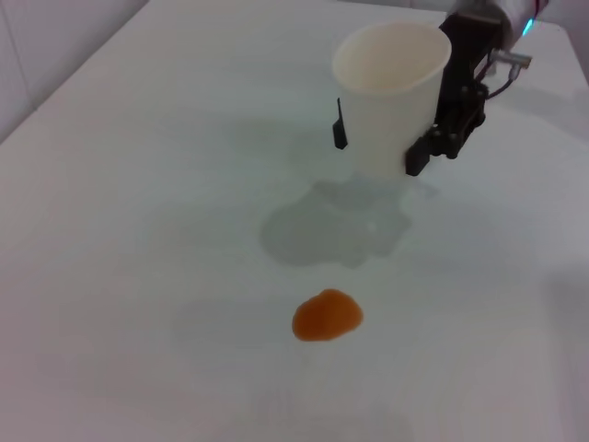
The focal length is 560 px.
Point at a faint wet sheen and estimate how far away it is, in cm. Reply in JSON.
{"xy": [335, 230], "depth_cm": 47.3}
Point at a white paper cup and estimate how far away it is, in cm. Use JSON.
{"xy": [386, 102], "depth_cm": 33.6}
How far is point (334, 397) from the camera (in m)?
0.36
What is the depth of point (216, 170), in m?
0.53
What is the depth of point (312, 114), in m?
0.61
